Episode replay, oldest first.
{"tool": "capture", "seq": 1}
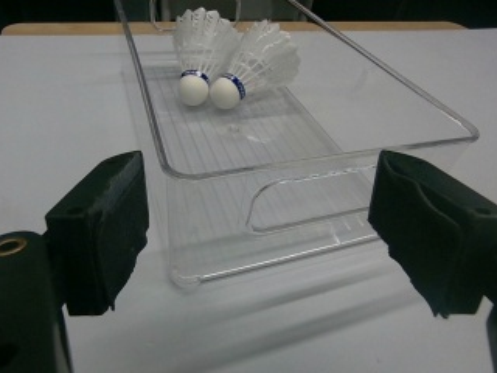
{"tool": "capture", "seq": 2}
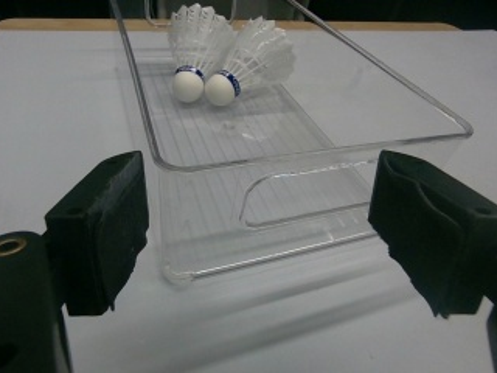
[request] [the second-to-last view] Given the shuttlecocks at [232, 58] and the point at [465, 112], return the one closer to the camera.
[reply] Between the point at [465, 112] and the shuttlecocks at [232, 58], the nearer to the camera turns out to be the shuttlecocks at [232, 58].
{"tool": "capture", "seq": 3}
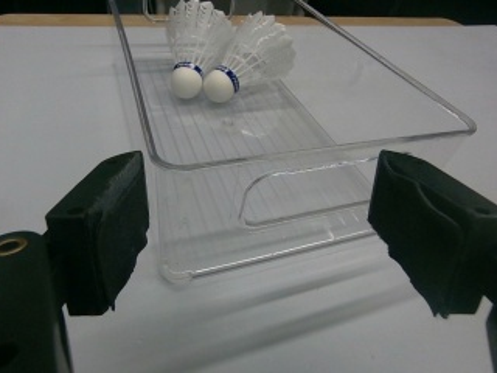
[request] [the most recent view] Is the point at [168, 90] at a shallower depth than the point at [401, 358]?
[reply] No.
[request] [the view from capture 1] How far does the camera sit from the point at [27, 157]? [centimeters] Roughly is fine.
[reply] The distance from the camera to the point at [27, 157] is 22 centimeters.
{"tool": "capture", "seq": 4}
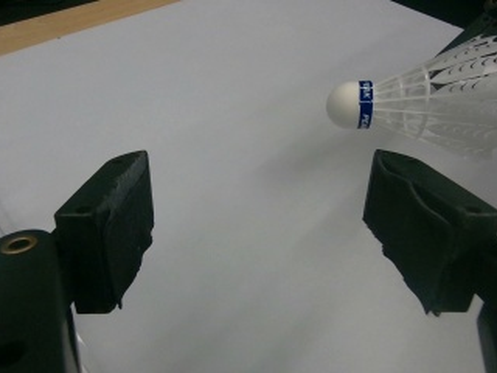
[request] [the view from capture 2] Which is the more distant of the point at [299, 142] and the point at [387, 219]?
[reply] Of the point at [299, 142] and the point at [387, 219], the camera is farther from the point at [299, 142].
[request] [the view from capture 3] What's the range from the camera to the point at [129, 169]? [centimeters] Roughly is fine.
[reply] In camera coordinates, the point at [129, 169] has a depth of 9 centimeters.
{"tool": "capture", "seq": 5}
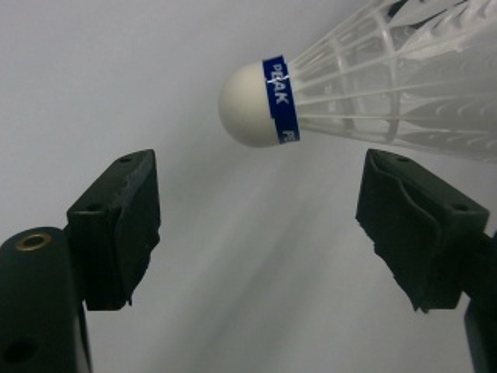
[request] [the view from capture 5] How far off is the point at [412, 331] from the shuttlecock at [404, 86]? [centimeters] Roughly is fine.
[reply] The point at [412, 331] lies at a distance from the shuttlecock at [404, 86] of about 13 centimeters.
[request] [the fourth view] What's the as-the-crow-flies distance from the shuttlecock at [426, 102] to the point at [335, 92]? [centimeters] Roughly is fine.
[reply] A straight line from the shuttlecock at [426, 102] to the point at [335, 92] would be 5 centimeters long.
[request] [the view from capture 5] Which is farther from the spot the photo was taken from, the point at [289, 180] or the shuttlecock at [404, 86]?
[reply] Out of the point at [289, 180] and the shuttlecock at [404, 86], the one further from the camera is the point at [289, 180].
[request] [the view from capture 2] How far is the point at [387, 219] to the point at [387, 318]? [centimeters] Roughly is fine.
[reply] Straight-line distance, the point at [387, 219] to the point at [387, 318]: 10 centimeters.
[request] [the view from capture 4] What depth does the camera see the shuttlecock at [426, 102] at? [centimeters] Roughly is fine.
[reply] Along the camera's viewing axis, the shuttlecock at [426, 102] is 17 centimeters out.
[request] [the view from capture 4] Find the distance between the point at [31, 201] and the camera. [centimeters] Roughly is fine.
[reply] Along the camera's viewing axis, the point at [31, 201] is 21 centimeters out.
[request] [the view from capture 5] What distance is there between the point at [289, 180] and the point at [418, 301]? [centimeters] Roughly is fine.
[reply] Measured in 3D, the distance from the point at [289, 180] to the point at [418, 301] is 11 centimeters.
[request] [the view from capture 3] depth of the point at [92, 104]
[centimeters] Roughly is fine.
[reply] Looking through the camera, the point at [92, 104] is about 26 centimeters away.
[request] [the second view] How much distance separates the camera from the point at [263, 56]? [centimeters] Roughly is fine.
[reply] From the lens, the point at [263, 56] is about 28 centimeters away.
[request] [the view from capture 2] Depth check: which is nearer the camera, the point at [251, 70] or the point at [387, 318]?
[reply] Between the point at [251, 70] and the point at [387, 318], the one that comes first in depth is the point at [387, 318].
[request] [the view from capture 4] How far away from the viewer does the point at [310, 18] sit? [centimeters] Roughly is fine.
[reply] Along the camera's viewing axis, the point at [310, 18] is 43 centimeters out.
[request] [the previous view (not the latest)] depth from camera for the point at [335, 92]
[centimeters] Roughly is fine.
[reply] The range from the camera to the point at [335, 92] is 19 centimeters.
